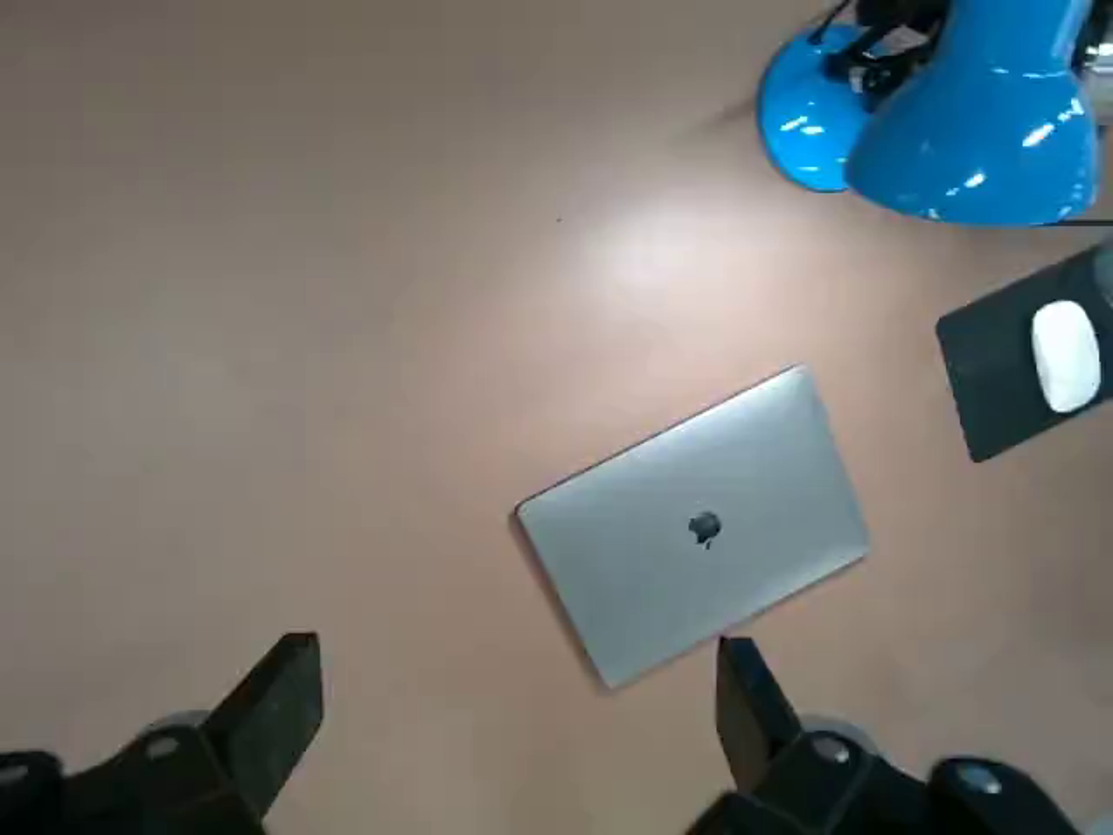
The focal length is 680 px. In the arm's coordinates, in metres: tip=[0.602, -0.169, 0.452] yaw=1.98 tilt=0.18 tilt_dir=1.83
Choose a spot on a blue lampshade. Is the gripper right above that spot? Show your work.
Blue lampshade: at (986, 140)
Spot straight below the gripper: (468, 407)
Offset right in the image ≈ 0.232 m
Offset up in the image ≈ 0.158 m
Image right, in the arm's axes = (cos(yaw), sin(yaw)) = (cos(1.98), sin(1.98)) = (-0.398, 0.917)
Image up, in the arm's axes = (-sin(yaw), cos(yaw)) = (-0.917, -0.398)
Move = offset right * image right + offset up * image up = 0.232 * (-0.398, 0.917) + 0.158 * (-0.917, -0.398) = (-0.237, 0.150) m
Goal = tip + move = (0.602, -0.169) + (-0.237, 0.150) = (0.365, -0.019) m
Distance to move = sqrt((-0.237)^2 + 0.150^2) = 0.280 m
Lined up (within 0.02 m)? 0.280 >= 0.02, so no
